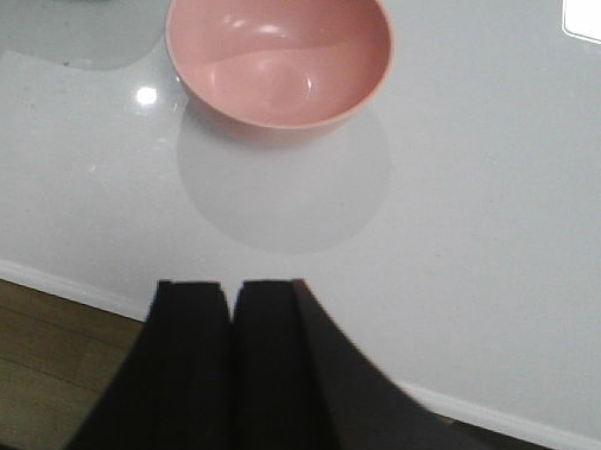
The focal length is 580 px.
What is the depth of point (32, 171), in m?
0.357
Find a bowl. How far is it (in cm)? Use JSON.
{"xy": [280, 38], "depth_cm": 39.8}
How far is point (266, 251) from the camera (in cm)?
34.1
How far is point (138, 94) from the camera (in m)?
0.387
